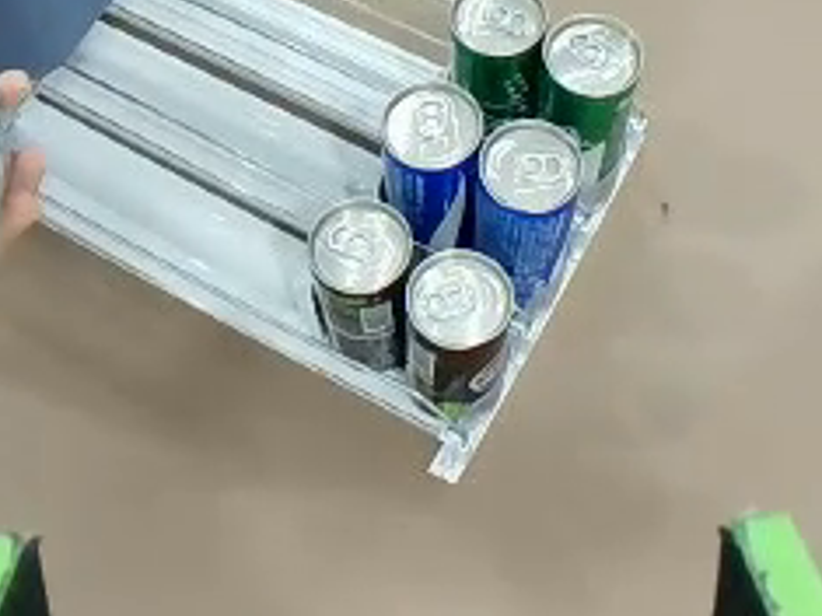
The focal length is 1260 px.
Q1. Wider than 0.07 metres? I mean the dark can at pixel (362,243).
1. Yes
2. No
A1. 2. No

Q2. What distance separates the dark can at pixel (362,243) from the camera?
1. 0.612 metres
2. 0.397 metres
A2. 1. 0.612 metres

